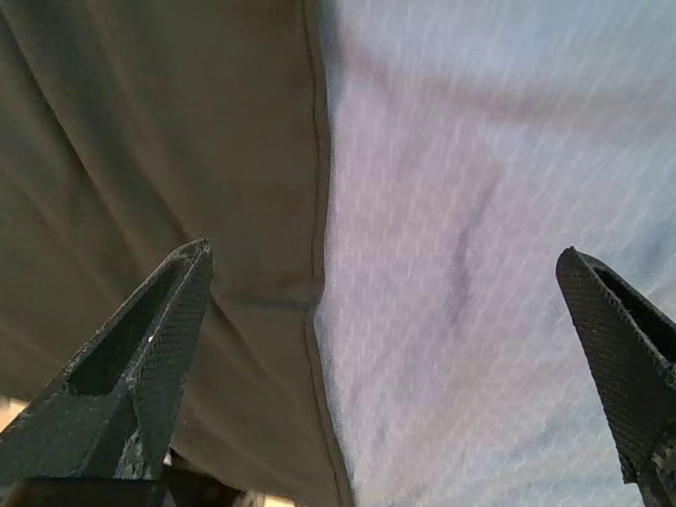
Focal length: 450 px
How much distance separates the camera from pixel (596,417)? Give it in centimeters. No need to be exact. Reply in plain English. In this image, the depth of pixel (596,417) is roughly 14 cm.
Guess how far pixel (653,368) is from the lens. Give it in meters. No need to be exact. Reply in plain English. Pixel (653,368) sits 0.07 m from the camera.
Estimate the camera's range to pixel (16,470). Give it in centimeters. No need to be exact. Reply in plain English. Pixel (16,470) sits 6 cm from the camera.
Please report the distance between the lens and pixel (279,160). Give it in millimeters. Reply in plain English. From where the picture was taken, pixel (279,160) is about 146 mm away.
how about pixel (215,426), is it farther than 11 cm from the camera Yes
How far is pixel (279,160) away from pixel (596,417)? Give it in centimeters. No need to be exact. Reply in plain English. Pixel (279,160) and pixel (596,417) sit about 13 cm from each other.
